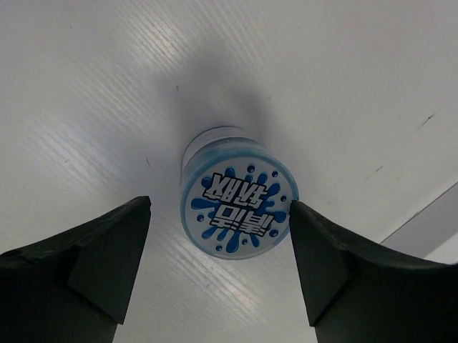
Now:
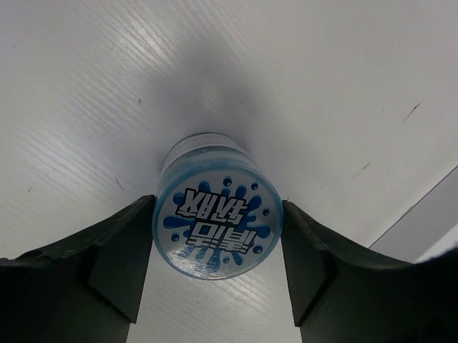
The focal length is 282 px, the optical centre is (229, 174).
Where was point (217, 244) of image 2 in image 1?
[237, 226]
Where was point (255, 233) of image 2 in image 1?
[272, 217]
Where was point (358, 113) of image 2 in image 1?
[373, 120]
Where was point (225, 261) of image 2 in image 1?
[243, 243]
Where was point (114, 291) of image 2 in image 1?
on the gripper
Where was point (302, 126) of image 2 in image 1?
[320, 127]
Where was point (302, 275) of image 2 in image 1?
on the gripper
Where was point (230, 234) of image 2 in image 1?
[249, 217]
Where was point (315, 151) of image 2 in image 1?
[329, 152]
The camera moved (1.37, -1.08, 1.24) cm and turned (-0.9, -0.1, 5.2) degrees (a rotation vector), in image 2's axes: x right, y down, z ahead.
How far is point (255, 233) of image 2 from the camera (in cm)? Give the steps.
In image 1: (272, 217)
Lens distortion: small
Corrected for the turn = (272, 217) rotated by (0.9, 0.1, -5.2) degrees = (276, 208)
Disparity in y = 208 − 233 = -25 px
Pixels from centre = 208 − 174 = 34 px
Depth = (focal length × move down − pixels from centre × move ahead) ÷ disparity = (282 × (-1.08) − 34 × 1.24) ÷ (-25) = (-304.56 − 42.16) ÷ (-25) = -346.72 ÷ (-25) = 13.9 cm
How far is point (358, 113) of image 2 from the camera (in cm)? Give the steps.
In image 1: (373, 120)
Lens distortion: small
Corrected for the turn = (373, 120) rotated by (0.9, 0.1, -5.2) degrees = (368, 102)
Disparity in y = 102 − 113 = -11 px
Pixels from centre = 102 − 174 = -72 px
Depth = (focal length × move down − pixels from centre × move ahead) ÷ disparity = (282 × (-1.08) − (-72) × 1.24) ÷ (-11) = (-304.56 − (-89.28)) ÷ (-11) = -215.28 ÷ (-11) = 19.6 cm
